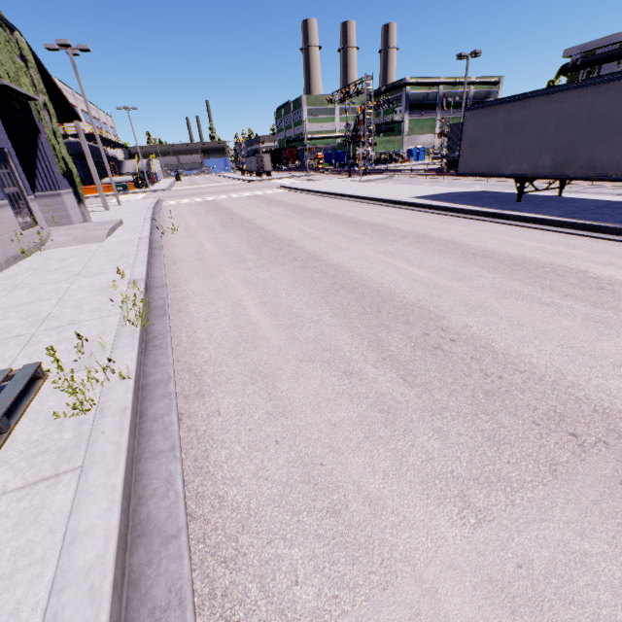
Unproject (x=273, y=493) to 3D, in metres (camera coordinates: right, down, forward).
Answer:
(-0.31, 1.51, 2.58)

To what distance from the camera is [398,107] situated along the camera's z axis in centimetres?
6419

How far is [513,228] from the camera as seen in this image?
9.77 meters

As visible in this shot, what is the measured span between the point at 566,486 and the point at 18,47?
70.3ft

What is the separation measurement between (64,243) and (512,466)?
14410mm

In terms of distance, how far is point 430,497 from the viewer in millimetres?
2453

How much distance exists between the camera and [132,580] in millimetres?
2037

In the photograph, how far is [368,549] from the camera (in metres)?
2.16

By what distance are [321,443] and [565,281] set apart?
19.3 feet

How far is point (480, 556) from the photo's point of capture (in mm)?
2074

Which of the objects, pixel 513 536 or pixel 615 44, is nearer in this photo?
pixel 513 536

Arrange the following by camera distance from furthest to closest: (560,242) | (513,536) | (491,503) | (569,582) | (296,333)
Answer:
1. (560,242)
2. (296,333)
3. (491,503)
4. (513,536)
5. (569,582)

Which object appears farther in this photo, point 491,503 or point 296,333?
point 296,333

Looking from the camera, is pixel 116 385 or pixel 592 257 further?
pixel 592 257

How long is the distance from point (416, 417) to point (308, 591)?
1.78m

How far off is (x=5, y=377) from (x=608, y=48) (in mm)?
50635

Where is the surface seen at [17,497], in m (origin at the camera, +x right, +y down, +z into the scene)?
(-2.29, 1.45, 2.43)

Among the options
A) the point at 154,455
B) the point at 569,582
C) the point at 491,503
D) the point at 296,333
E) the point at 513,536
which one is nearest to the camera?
the point at 569,582

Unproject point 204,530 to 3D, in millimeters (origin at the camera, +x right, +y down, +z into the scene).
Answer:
(-806, 1660, 2355)

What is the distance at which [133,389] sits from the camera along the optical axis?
139 inches

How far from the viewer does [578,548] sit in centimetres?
207

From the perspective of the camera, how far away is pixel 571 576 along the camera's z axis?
1942 mm

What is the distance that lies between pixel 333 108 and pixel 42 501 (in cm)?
8628
